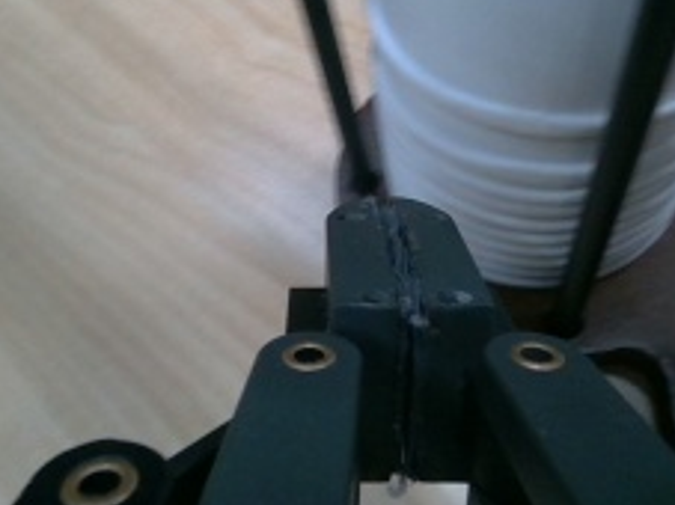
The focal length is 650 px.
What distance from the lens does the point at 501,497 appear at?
0.245 ft

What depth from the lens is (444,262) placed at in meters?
0.090

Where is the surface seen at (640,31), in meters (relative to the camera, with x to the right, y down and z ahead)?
(0.038, -0.028, 0.080)

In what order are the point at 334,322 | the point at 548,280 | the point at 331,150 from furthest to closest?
1. the point at 331,150
2. the point at 548,280
3. the point at 334,322

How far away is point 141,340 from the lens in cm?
18.1

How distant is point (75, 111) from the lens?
231mm

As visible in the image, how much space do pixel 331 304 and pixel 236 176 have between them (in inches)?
5.10

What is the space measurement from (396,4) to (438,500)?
107 mm

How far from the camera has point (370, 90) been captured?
0.213 metres

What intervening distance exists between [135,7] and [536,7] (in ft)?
0.681

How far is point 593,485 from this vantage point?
0.054m

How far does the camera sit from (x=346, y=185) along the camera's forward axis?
0.605 feet

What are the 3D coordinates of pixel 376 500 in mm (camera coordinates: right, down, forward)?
(9, 56, 150)

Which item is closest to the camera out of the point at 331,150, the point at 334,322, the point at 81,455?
the point at 81,455

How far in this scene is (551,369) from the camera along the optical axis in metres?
0.071

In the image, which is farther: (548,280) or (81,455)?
(548,280)

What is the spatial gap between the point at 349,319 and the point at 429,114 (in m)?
0.059

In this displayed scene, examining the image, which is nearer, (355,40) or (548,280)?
(548,280)

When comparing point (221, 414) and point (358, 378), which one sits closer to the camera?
point (358, 378)

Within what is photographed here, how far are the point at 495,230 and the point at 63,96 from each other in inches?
6.88

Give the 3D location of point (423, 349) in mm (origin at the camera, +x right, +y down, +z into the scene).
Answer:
(11, 12, 80)

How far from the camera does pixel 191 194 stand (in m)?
0.203

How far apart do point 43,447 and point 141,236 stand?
0.213 feet
